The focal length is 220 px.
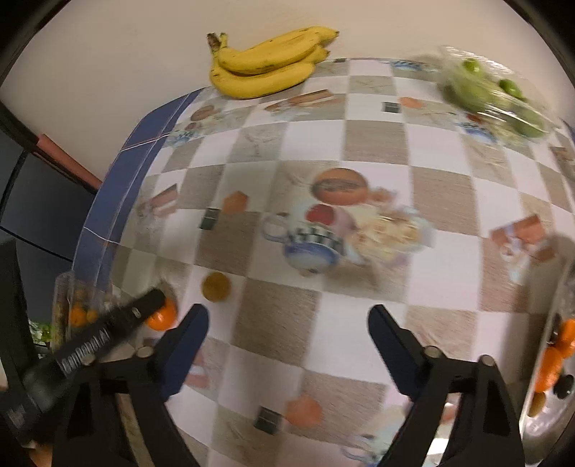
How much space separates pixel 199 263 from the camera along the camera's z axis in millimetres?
211

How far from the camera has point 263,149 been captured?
0.23 metres

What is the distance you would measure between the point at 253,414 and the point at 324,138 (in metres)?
0.27

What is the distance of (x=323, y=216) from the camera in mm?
184

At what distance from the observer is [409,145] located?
0.583 ft

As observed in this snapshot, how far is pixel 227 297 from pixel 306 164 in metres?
0.15

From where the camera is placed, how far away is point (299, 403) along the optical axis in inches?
5.54

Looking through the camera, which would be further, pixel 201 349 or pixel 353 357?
pixel 201 349

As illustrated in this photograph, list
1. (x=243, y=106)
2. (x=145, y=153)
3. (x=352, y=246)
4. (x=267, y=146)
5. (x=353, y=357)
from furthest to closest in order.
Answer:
(x=145, y=153) > (x=243, y=106) > (x=267, y=146) > (x=352, y=246) > (x=353, y=357)

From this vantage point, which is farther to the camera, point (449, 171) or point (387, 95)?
point (387, 95)

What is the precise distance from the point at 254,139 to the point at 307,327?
0.22m

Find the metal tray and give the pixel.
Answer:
[539,420]

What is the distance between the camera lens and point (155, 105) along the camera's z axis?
43.2 cm

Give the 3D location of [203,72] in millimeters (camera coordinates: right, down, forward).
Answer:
(-180, -379, 341)

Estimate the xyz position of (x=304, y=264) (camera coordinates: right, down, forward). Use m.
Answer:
(0.015, 0.014, 0.177)

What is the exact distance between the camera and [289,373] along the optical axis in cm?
15.2

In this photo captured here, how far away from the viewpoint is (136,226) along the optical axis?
273 millimetres

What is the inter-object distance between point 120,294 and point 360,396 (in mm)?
314
